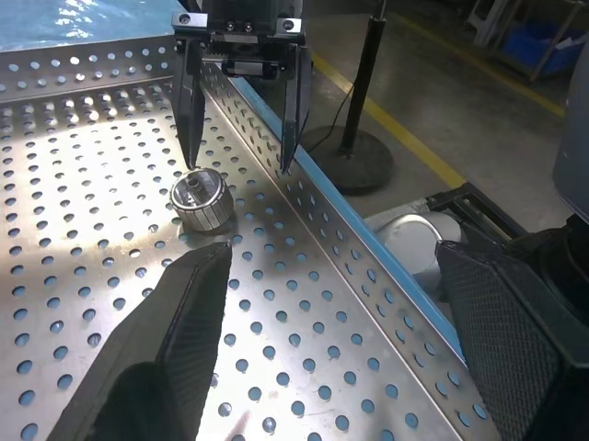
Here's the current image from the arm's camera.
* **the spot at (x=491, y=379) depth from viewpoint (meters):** 0.07
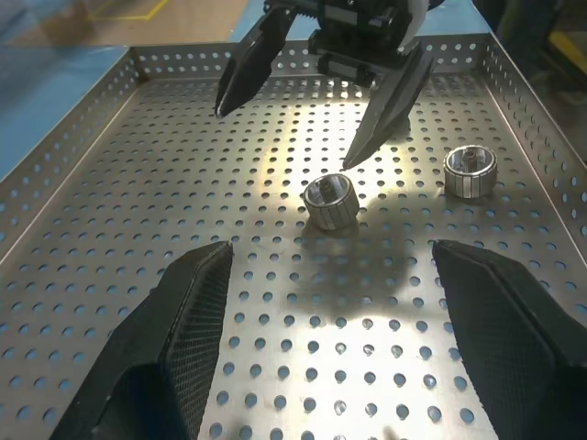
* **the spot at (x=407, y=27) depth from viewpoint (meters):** 0.20
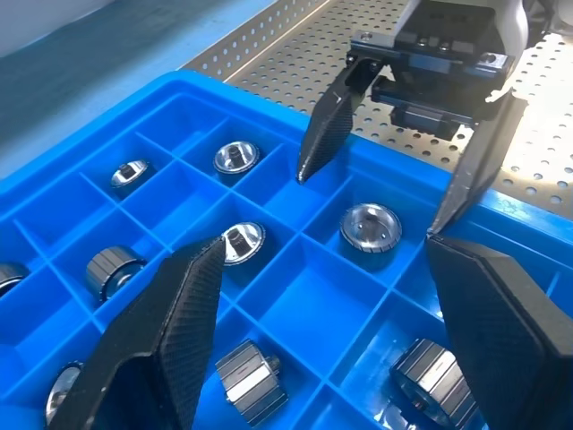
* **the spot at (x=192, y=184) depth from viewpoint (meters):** 0.26
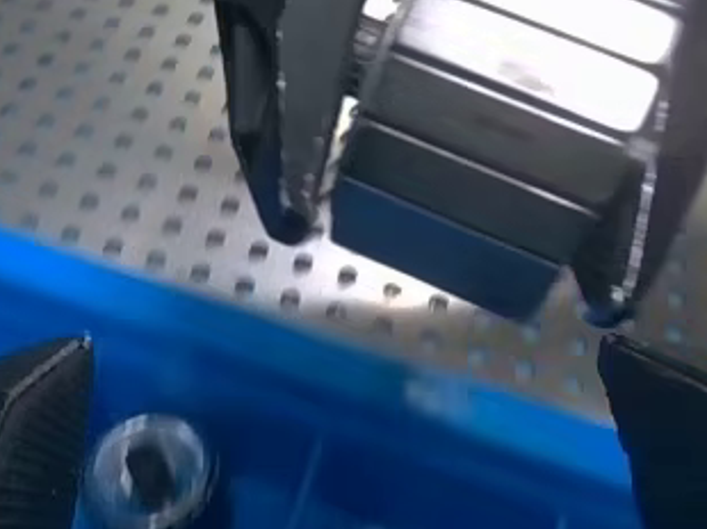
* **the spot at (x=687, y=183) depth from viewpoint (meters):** 0.11
